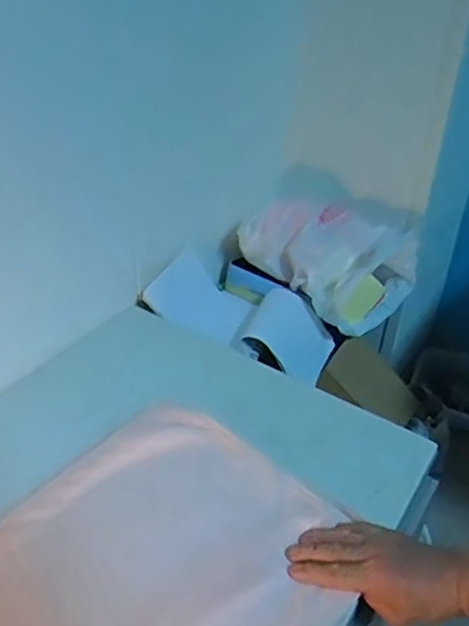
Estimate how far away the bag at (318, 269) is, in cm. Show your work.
Endpoints: (266, 205), (398, 306)
Actual span ≈ 28.2 cm
Span in the image = √((398 − 266)² + (306 − 205)²) = 166 px
Focal length ≈ 600 px
Depth = focal length × actual span ÷ span in the image = 600 × 28.2 ÷ 166 = 101.9 cm
